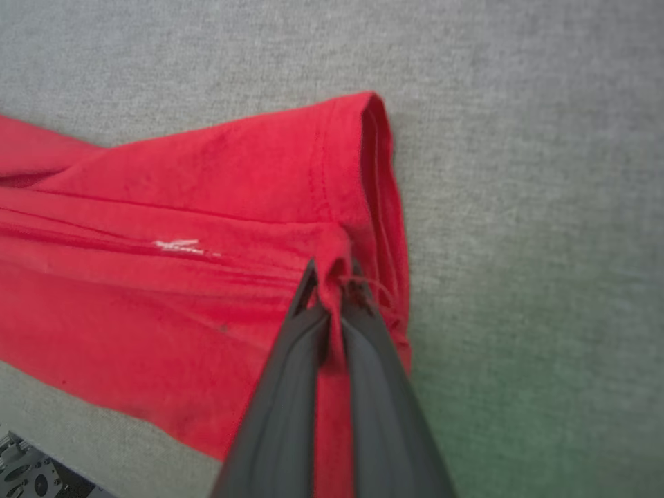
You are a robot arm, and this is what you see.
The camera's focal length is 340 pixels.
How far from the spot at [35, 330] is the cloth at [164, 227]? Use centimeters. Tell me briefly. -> A string stretched from the cloth at [164, 227] to the spot at [35, 330] would measure 9.4 centimeters.
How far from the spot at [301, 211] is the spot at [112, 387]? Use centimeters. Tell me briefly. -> A string stretched from the spot at [112, 387] to the spot at [301, 211] would measure 11.2 centimeters.
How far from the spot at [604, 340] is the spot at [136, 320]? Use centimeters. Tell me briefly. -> A string stretched from the spot at [136, 320] to the spot at [604, 340] would measure 16.3 centimeters.
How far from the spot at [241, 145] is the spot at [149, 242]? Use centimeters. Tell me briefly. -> A string stretched from the spot at [149, 242] to the spot at [241, 145] would measure 5.3 centimeters.
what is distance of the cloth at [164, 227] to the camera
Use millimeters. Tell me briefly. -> The cloth at [164, 227] is at a depth of 129 millimeters.
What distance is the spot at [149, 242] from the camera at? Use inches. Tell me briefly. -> From where the picture was taken, the spot at [149, 242] is about 5.2 inches away.
